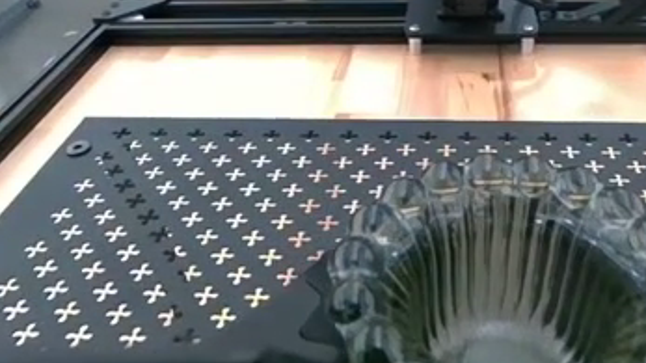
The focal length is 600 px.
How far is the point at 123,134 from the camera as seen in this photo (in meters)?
0.268

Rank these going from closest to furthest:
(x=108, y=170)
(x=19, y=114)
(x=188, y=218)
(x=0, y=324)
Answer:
(x=0, y=324) < (x=188, y=218) < (x=108, y=170) < (x=19, y=114)

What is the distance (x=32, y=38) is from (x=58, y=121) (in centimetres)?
238.3

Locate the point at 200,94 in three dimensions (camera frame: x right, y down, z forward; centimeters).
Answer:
(-10.5, -7.8, 55.0)

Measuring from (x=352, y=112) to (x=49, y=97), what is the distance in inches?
10.44

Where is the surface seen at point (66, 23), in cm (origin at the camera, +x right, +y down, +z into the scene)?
(-107.9, -68.3, 274.4)

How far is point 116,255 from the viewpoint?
0.211m

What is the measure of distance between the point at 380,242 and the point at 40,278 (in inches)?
6.14

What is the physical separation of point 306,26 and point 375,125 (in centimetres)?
36.7

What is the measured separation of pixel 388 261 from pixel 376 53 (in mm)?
504

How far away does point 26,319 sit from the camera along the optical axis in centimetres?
19.7

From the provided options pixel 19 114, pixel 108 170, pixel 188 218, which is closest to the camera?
pixel 188 218

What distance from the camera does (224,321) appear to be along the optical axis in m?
0.186

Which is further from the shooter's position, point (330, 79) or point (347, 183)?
point (330, 79)

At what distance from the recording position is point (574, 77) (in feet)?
1.631

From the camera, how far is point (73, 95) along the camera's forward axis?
1.880 feet

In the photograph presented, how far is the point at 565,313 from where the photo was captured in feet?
0.265

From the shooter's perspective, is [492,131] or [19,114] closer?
[492,131]

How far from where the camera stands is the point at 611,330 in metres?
0.075

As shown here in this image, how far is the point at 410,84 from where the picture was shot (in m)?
0.521

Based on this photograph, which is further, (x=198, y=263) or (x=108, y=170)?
(x=108, y=170)

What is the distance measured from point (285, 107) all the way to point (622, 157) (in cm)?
34.1

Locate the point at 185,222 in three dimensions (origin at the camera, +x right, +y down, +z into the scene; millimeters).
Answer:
(-46, 13, 219)
